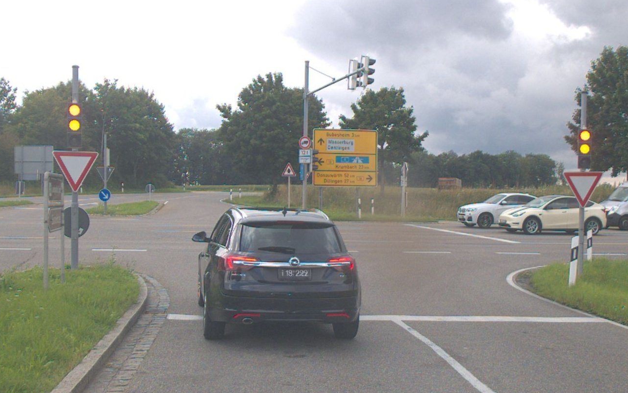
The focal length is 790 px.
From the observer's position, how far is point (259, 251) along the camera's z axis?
836 cm

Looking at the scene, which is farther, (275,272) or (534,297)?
(534,297)

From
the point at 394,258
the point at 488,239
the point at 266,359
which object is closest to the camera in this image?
the point at 266,359

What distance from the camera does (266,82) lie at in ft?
238

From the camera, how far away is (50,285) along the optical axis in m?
11.4

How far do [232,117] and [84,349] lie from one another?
63.1 meters

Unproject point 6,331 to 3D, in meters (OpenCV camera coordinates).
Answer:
(-3.04, 1.27, 7.72)

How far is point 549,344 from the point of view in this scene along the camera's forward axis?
9.06m

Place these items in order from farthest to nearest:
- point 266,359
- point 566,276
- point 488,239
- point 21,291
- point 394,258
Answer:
point 488,239
point 394,258
point 566,276
point 21,291
point 266,359

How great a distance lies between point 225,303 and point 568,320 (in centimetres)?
546

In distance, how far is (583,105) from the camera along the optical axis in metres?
53.5

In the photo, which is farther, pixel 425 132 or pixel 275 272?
pixel 425 132

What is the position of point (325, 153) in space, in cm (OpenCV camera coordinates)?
(61, -210, 4039)

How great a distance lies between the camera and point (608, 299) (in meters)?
12.4

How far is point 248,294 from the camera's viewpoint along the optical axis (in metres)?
8.25

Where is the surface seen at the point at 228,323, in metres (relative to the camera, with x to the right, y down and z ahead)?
(-0.97, 1.36, 8.83)

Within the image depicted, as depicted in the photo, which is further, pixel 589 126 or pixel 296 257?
pixel 589 126

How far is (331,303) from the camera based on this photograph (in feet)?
27.5

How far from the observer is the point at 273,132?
6767cm

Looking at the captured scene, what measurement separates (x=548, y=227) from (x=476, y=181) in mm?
23213

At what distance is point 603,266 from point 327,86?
19169 millimetres

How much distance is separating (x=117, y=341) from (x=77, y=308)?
1504 millimetres

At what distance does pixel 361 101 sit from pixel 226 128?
58.1ft
